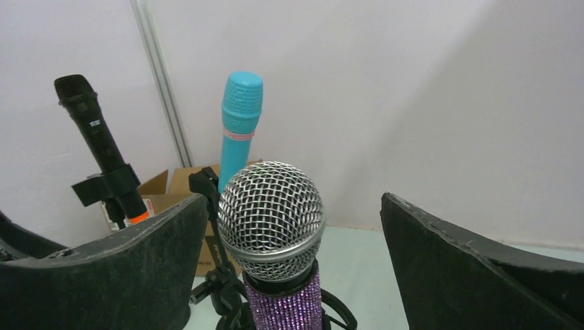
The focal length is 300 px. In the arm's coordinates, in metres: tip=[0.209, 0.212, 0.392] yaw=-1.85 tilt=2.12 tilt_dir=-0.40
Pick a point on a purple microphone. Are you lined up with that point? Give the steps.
Purple microphone: at (272, 213)
Going straight down, the gripper lands at: (293, 200)
Offset right in the image ≈ -0.007 m
Offset up in the image ≈ -0.025 m
Image right, in the arm's axes = (cos(yaw), sin(yaw)) = (cos(-1.85), sin(-1.85)) = (-0.276, -0.961)
Image up, in the arm's axes = (-sin(yaw), cos(yaw)) = (0.961, -0.276)
Move = offset right · image right + offset up · image up = -0.007 · (-0.276, -0.961) + (-0.025) · (0.961, -0.276) = (-0.022, 0.014) m
Target = tip + move = (0.209, 0.212) + (-0.022, 0.014) = (0.187, 0.226) m
Distance to move = √((-0.022)² + 0.014²) = 0.026 m
Lined up (within 0.02 m)? 0.026 ≥ 0.02, so no
